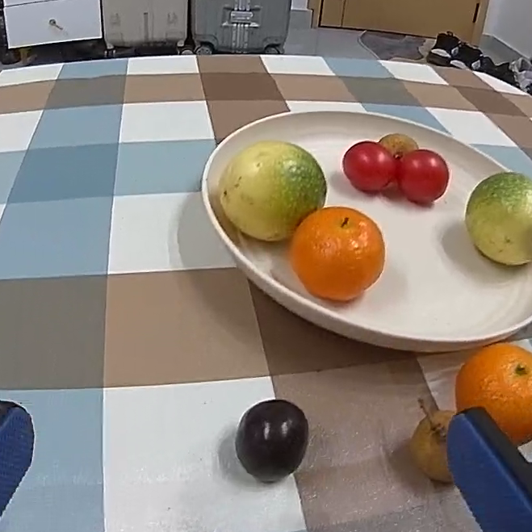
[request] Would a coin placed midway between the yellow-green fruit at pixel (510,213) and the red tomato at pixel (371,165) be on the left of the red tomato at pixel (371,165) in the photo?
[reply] no
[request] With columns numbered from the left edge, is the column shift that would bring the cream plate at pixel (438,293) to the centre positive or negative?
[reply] negative
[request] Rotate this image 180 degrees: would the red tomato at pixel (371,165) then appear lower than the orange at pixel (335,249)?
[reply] yes
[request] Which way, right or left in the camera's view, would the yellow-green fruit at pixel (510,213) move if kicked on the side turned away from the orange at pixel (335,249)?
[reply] left
